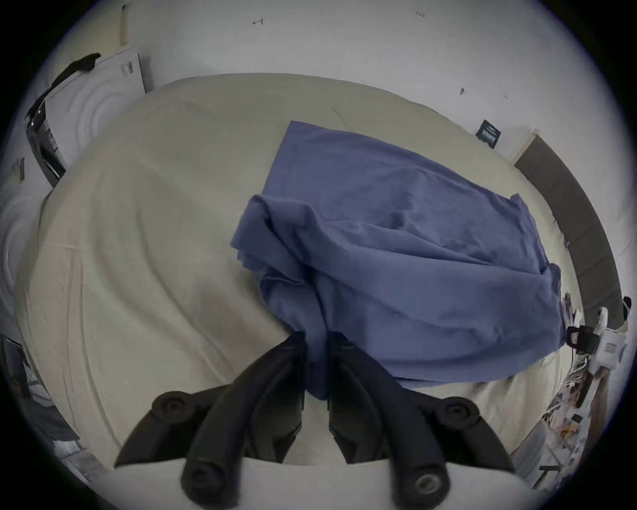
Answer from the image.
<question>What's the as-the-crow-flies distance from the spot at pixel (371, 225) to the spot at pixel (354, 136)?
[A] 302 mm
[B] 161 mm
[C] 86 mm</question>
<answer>[B]</answer>
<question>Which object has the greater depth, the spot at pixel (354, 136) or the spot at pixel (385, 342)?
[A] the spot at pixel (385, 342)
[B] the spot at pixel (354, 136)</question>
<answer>[B]</answer>
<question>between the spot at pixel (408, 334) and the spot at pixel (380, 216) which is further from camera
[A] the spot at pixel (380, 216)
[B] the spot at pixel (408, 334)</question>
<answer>[A]</answer>
